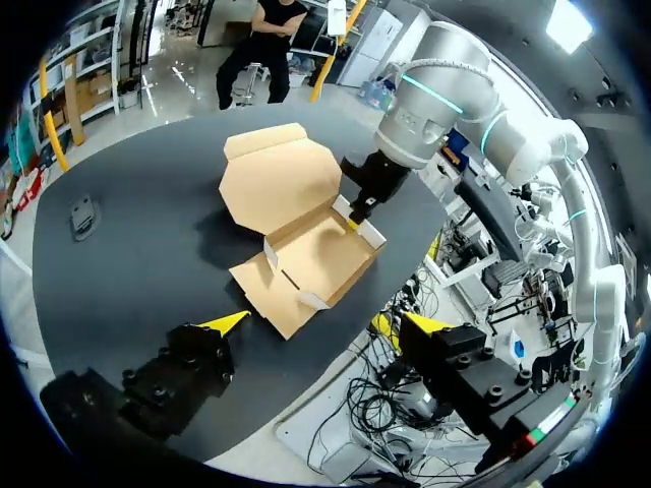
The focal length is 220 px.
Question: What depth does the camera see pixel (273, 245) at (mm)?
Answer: ~366 mm

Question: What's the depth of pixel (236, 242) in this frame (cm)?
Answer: ~34.3 cm

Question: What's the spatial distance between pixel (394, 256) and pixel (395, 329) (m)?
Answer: ~0.944 m

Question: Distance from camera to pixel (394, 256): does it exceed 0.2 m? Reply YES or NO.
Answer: YES

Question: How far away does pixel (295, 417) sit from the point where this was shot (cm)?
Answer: ~70.6 cm

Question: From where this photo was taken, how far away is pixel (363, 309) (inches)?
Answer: ~14.9 in

